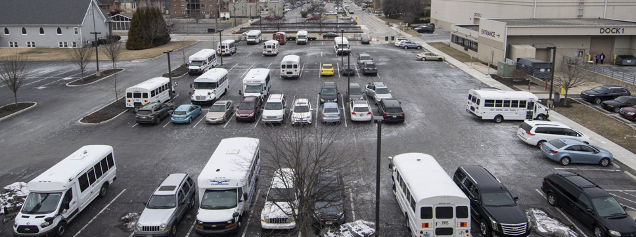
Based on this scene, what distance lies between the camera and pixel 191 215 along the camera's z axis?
18.1 meters

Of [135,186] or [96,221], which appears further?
[135,186]

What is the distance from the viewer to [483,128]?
29.3 meters

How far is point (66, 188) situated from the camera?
16865 millimetres

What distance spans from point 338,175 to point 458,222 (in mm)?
4938

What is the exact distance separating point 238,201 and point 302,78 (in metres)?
28.7

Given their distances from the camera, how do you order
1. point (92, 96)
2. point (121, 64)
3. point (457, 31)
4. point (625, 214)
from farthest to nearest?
point (457, 31) > point (121, 64) > point (92, 96) > point (625, 214)

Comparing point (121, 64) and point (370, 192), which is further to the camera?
point (121, 64)

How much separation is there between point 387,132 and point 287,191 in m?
14.4

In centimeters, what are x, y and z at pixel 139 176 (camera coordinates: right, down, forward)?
(-882, 289, 2199)

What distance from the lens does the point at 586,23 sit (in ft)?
161

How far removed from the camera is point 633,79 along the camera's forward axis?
4001 centimetres

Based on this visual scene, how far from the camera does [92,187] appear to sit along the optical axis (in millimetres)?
18788

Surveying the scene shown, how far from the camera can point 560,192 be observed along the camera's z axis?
18.3m

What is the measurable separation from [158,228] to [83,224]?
382cm

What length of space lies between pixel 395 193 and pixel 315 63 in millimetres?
34692

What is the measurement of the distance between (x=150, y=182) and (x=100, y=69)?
3392cm

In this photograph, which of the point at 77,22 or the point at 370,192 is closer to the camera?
the point at 370,192

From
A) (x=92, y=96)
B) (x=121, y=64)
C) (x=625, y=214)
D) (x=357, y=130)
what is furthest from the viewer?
(x=121, y=64)

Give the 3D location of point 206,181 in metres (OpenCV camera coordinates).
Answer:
(-4.17, 2.36, 16.66)

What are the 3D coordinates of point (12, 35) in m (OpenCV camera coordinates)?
(-46.12, -12.61, 67.10)

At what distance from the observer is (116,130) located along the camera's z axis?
29530 millimetres

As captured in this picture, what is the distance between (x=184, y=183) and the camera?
18187 mm
